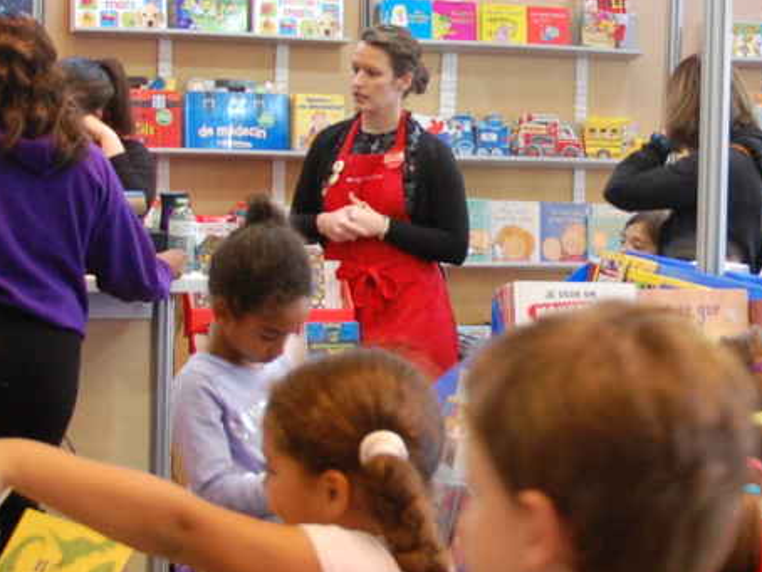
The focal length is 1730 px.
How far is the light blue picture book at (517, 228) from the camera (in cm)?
832.0
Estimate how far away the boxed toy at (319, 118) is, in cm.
806.2
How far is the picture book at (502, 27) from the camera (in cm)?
836.7
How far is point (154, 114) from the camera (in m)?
7.828
